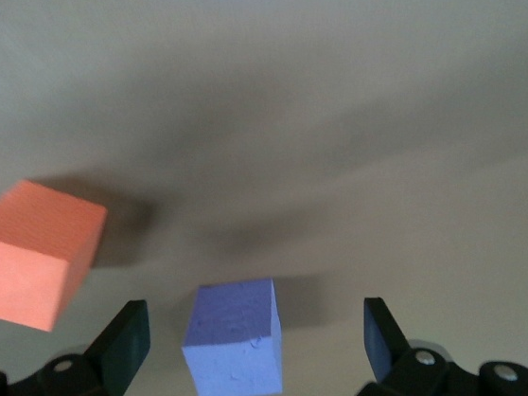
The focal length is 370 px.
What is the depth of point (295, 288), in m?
0.303
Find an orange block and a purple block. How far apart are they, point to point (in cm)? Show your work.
Orange block: pixel (38, 234), depth: about 22.5 cm
Purple block: pixel (232, 348), depth: about 24.7 cm
Offset in the image plane: about 14.3 cm
Depth offset = 24.7 - 22.5 = 2.2 cm
Total distance = sqrt(offset in the image plane^2 + depth offset^2) = sqrt(14.3^2 + 2.2^2) = 14.5 cm
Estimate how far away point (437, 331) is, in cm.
33.0
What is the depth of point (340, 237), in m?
0.281
